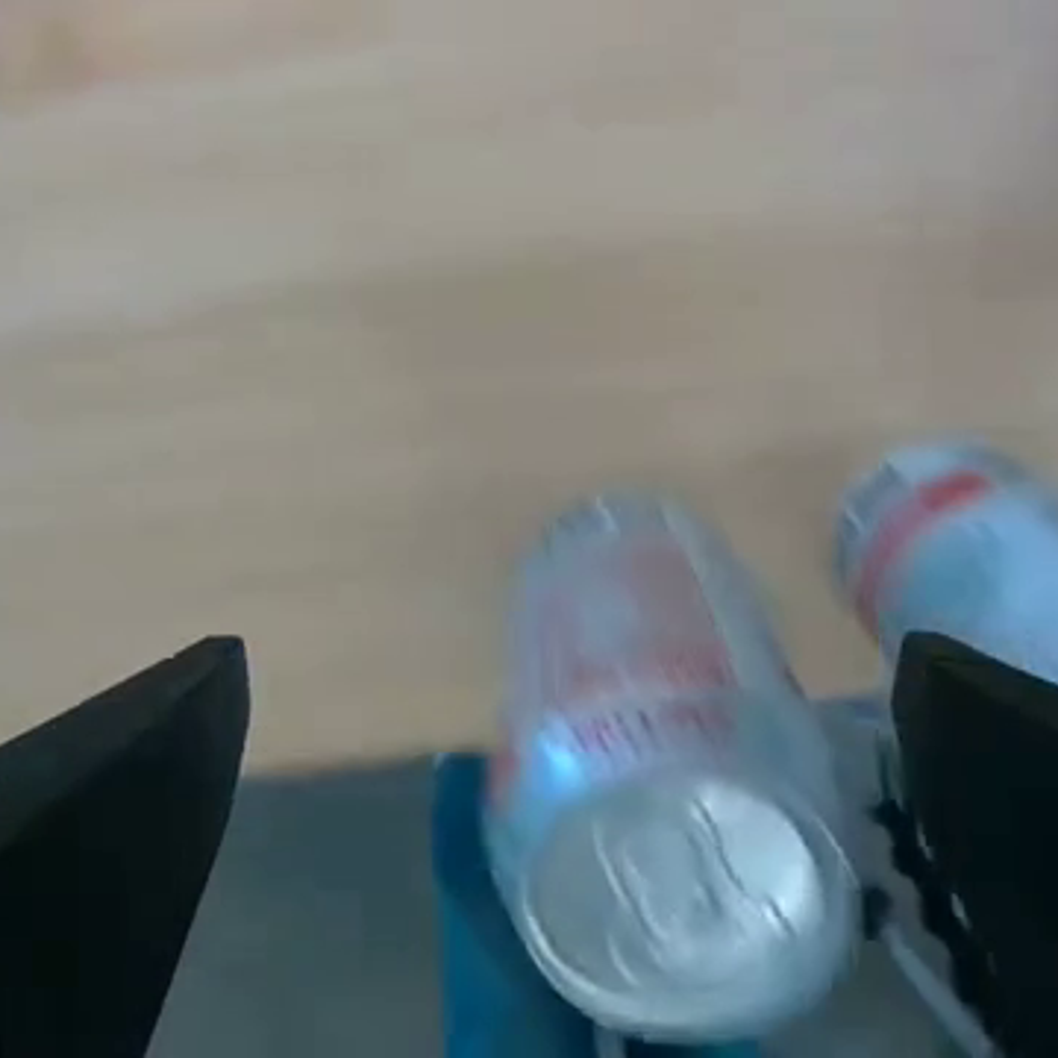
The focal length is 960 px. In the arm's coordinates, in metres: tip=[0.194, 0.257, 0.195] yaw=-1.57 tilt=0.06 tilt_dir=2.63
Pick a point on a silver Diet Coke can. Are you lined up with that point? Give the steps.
Silver Diet Coke can: at (674, 880)
Where the gripper would land: (550, 362)
Offset right in the picture ~ 0.019 m
Offset up in the picture ~ -0.057 m
Picture right, in the arm's axes = (cos(yaw), sin(yaw)) = (cos(-1.57), sin(-1.57)) = (0.001, -1.000)
Picture up, in the arm's axes = (-sin(yaw), cos(yaw)) = (1.000, 0.001)
Move = offset right * picture right + offset up * picture up = 0.019 * (0.001, -1.000) + (-0.057) * (1.000, 0.001) = (-0.057, -0.019) m
New position = tip + move = (0.194, 0.257) + (-0.057, -0.019) = (0.137, 0.238) m
Distance to move = sqrt((-0.057)**2 + (-0.019)**2) = 0.060 m
Lined up (within 0.02 m)? 0.060 >= 0.02, so no
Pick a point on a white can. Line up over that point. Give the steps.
White can: at (983, 559)
Where the gripper would land: (550, 362)
Offset right in the picture ~ 0.087 m
Offset up in the picture ~ -0.023 m
Picture right, in the arm's axes = (cos(yaw), sin(yaw)) = (cos(-1.57), sin(-1.57)) = (0.001, -1.000)
Picture up, in the arm's axes = (-sin(yaw), cos(yaw)) = (1.000, 0.001)
Move = offset right * picture right + offset up * picture up = 0.087 * (0.001, -1.000) + (-0.023) * (1.000, 0.001) = (-0.023, -0.087) m
New position = tip + move = (0.194, 0.257) + (-0.023, -0.087) = (0.171, 0.170) m
Distance to move = sqrt((-0.023)**2 + (-0.087)**2) = 0.090 m
Lined up before moving (within 0.02 m)? 0.090 >= 0.02, so no
